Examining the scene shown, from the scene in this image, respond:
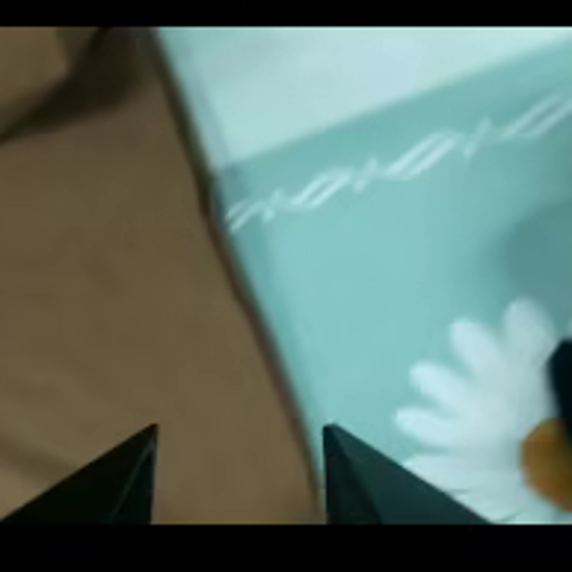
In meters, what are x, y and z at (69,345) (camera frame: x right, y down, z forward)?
(-0.101, 0.028, 0.310)

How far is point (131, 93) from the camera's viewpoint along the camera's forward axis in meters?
0.26

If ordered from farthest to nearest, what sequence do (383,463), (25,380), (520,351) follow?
(25,380) → (520,351) → (383,463)

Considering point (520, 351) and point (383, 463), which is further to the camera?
point (520, 351)

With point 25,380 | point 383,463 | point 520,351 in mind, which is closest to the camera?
point 383,463

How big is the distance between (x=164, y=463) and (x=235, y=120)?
0.16m

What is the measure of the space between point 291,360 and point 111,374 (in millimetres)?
92

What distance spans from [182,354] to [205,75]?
0.11 meters

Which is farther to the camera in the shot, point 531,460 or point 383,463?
point 531,460

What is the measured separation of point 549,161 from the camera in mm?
214

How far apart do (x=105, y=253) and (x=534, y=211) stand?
0.17 metres

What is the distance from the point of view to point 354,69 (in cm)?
22.6

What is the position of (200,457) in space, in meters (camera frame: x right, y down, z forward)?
(-0.039, 0.078, 0.304)

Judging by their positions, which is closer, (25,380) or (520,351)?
(520,351)

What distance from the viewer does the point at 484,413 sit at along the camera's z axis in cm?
24.7

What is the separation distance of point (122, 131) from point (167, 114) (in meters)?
0.02

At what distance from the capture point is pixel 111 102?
261 mm

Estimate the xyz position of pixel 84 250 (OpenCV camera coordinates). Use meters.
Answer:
(-0.087, -0.015, 0.289)

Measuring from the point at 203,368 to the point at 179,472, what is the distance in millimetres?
59

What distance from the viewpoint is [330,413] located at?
0.889 ft

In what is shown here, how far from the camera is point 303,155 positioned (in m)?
0.24

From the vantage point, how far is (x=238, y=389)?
0.28 m

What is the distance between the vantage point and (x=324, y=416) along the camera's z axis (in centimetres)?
27.2
